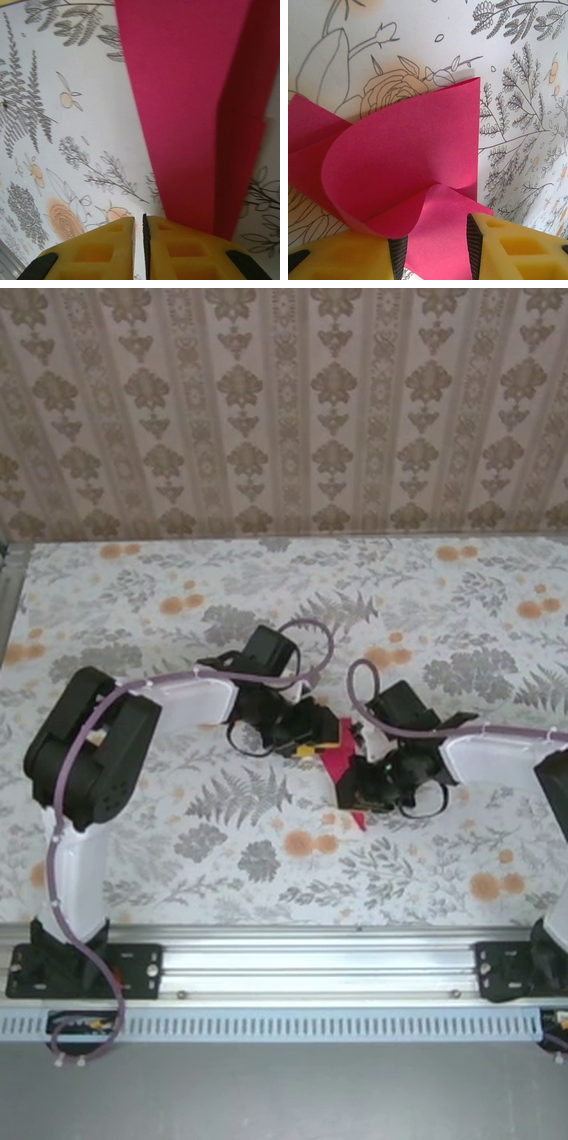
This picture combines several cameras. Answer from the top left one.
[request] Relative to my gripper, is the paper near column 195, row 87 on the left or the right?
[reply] It's right for the paper near column 195, row 87.
